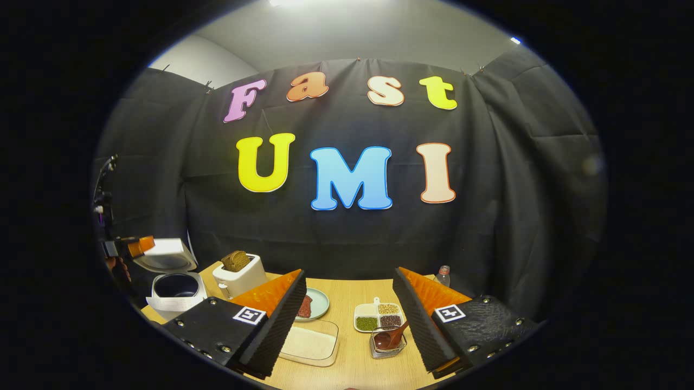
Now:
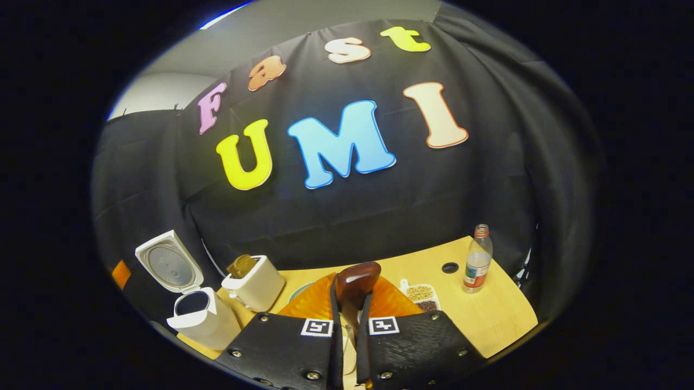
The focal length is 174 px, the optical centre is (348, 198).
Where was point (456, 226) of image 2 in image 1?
[425, 265]
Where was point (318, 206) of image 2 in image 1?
[316, 225]
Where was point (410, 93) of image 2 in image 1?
[421, 150]
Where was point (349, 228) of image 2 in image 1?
[336, 249]
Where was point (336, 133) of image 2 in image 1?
[351, 169]
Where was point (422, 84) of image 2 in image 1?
[434, 144]
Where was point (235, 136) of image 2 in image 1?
[259, 139]
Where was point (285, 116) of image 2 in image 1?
[312, 138]
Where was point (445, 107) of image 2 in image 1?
[445, 169]
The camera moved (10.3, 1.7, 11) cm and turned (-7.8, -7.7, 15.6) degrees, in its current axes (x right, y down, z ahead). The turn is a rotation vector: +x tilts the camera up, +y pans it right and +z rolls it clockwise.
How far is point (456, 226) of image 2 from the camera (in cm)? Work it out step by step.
In image 1: (425, 265)
Lens distortion: too large to triangulate
Depth ≈ 61.0 cm
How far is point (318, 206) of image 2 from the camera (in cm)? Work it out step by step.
In image 1: (316, 225)
Lens distortion: small
Without the rotation = (316, 225) rotated by (7.8, 7.7, -15.6) degrees = (345, 205)
Parallax in x = 345 - 318 = 27 px
Pixels from centre = 345 - 348 = -3 px
Depth = (focal length × move right - pixels from centre × move ahead) / parallax = (174 × 10.3 - (-3) × 11) / 27 = (1792.2 - (-33)) / 27 = 1825.2 / 27 = 67.6 cm
